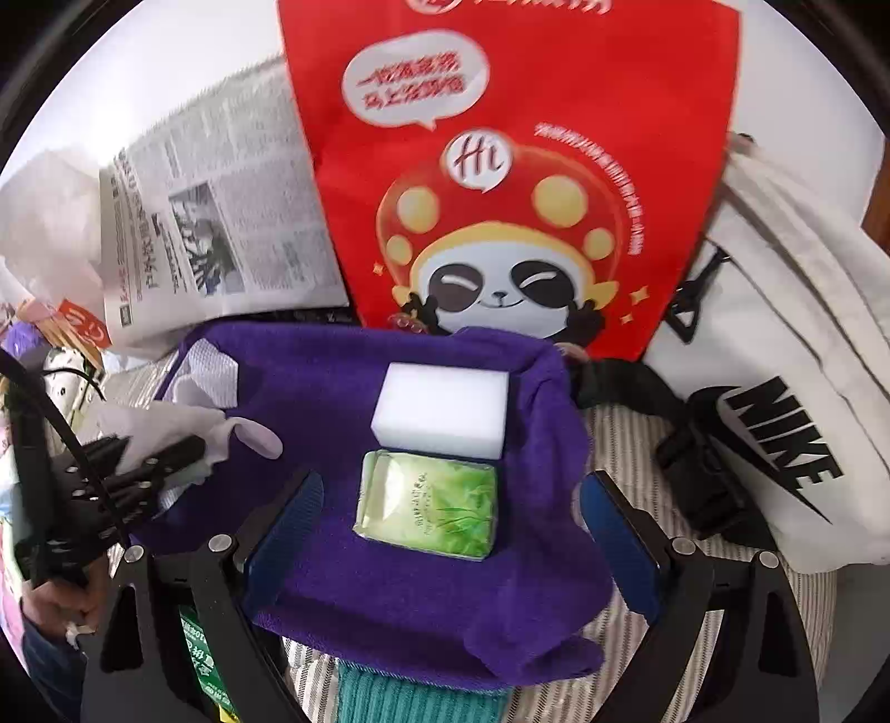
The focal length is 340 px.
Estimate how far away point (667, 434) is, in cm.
22.0
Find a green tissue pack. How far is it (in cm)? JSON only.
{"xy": [429, 512], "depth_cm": 17.6}
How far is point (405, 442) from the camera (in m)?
0.209
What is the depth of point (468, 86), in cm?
11.9
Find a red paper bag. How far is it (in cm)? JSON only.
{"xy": [512, 167], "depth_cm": 14.8}
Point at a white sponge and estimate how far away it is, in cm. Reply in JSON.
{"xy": [443, 409], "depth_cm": 20.7}
